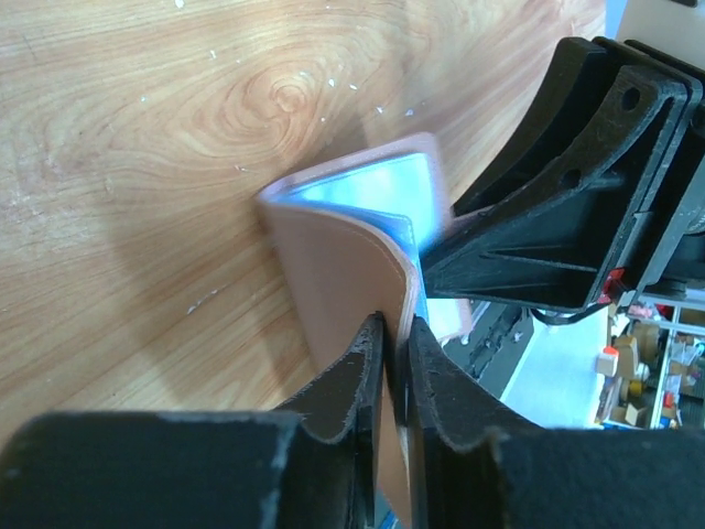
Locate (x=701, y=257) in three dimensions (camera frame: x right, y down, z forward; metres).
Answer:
(0.288, -0.006, 0.363)

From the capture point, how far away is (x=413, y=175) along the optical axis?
196 millimetres

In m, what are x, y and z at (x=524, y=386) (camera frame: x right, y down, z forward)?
(0.174, 0.123, 0.464)

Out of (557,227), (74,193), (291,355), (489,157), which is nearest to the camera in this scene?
(74,193)

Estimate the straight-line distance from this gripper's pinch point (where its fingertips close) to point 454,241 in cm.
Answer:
5.6

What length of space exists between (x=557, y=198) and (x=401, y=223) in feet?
0.193

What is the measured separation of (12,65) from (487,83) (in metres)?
0.271

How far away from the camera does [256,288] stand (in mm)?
180

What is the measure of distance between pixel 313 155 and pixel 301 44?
0.135 ft

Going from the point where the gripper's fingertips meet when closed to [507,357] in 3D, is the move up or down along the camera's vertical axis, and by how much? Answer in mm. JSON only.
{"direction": "down", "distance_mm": 62}

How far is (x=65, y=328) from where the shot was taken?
13.2 centimetres

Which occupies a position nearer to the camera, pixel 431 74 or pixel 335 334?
pixel 335 334

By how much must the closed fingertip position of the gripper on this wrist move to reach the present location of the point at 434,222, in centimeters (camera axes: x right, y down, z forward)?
(2.0, -3.7, 4.8)

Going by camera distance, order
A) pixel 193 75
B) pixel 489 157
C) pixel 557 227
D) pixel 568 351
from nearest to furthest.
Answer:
pixel 193 75, pixel 557 227, pixel 489 157, pixel 568 351

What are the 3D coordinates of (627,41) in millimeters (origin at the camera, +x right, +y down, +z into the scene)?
(109, -88, 177)

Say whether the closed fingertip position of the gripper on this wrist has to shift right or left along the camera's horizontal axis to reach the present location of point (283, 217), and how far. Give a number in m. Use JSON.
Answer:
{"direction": "left", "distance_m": 0.037}

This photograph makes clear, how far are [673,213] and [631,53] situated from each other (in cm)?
6.1

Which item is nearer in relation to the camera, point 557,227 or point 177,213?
point 177,213

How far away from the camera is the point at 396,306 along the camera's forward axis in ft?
0.435

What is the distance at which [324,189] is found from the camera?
17.6cm

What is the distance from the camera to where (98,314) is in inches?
5.42

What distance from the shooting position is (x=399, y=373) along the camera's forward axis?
0.408 ft

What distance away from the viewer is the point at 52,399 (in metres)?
0.131

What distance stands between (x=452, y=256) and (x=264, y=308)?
0.075 m

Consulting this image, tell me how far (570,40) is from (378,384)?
164 mm

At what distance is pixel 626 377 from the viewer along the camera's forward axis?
4.326 m

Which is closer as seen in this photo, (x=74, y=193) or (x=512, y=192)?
(x=74, y=193)
